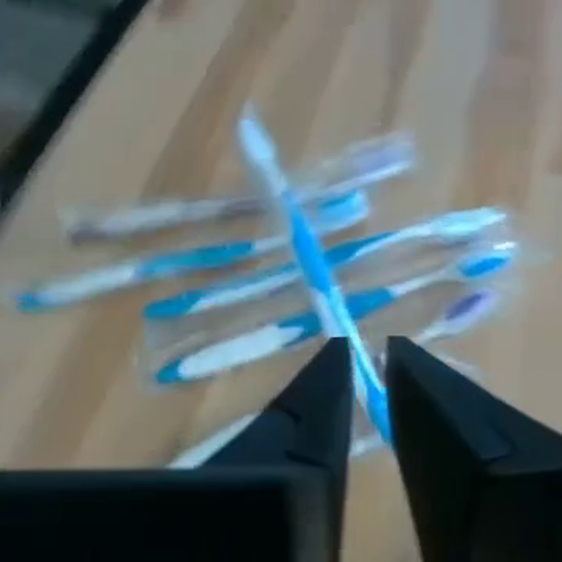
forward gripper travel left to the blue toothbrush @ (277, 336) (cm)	12.2
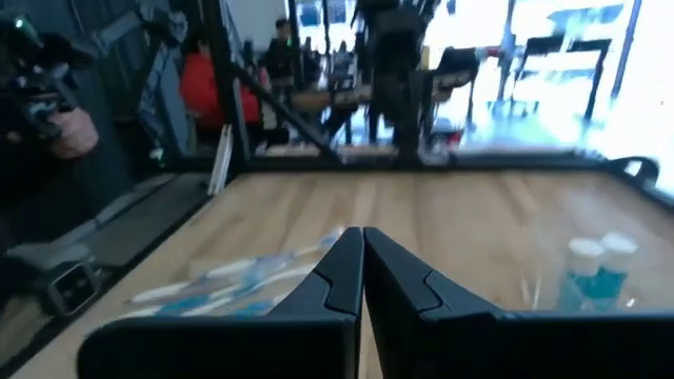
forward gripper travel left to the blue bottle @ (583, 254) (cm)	13.3
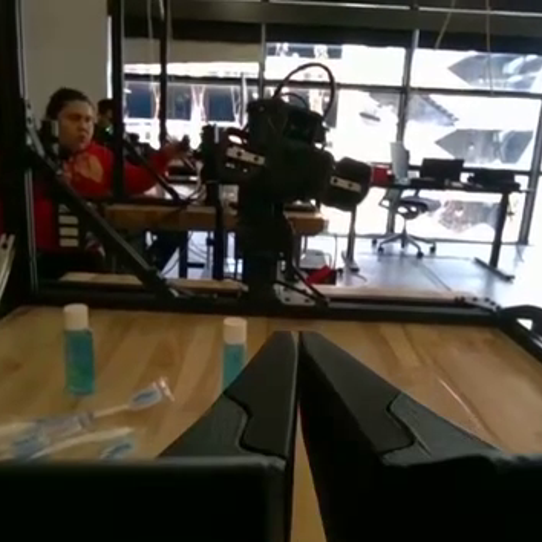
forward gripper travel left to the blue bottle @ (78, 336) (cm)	34.2
